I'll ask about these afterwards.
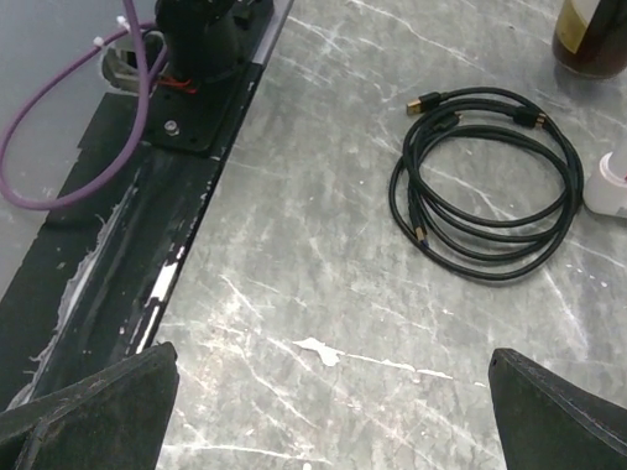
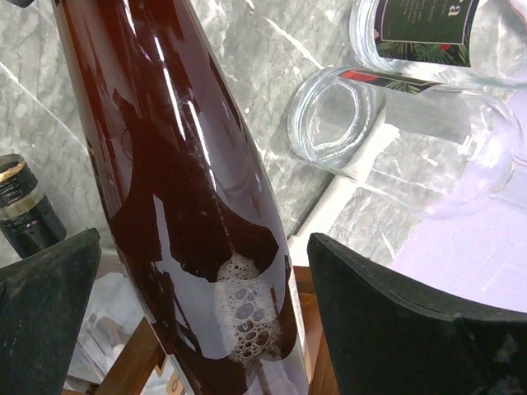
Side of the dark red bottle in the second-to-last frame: right.
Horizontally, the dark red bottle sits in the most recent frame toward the left.
